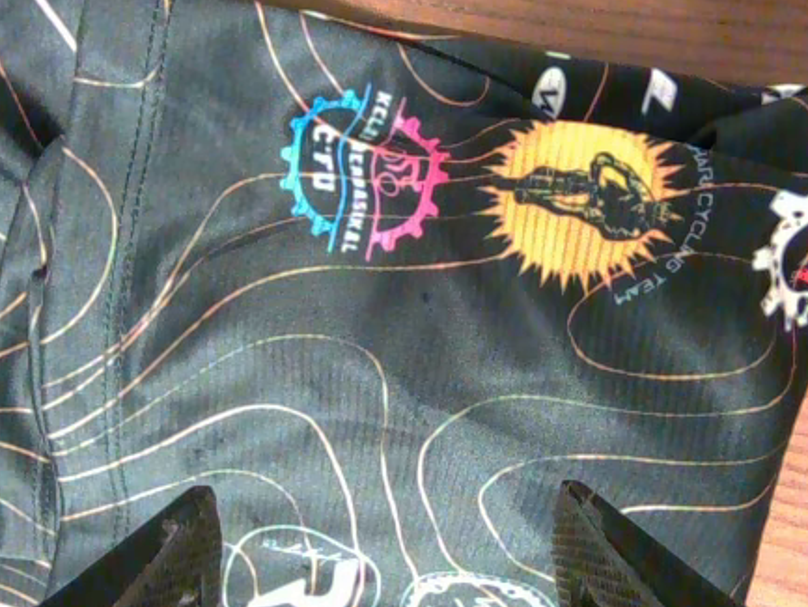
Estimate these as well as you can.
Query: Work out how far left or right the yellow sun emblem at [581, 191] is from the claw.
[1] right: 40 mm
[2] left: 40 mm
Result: [1] right: 40 mm
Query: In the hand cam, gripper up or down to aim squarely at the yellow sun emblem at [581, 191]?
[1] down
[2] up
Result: [2] up
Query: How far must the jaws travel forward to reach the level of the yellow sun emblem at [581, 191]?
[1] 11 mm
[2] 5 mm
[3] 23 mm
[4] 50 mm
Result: [4] 50 mm
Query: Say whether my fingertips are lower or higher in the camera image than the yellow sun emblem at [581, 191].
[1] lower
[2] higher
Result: [1] lower
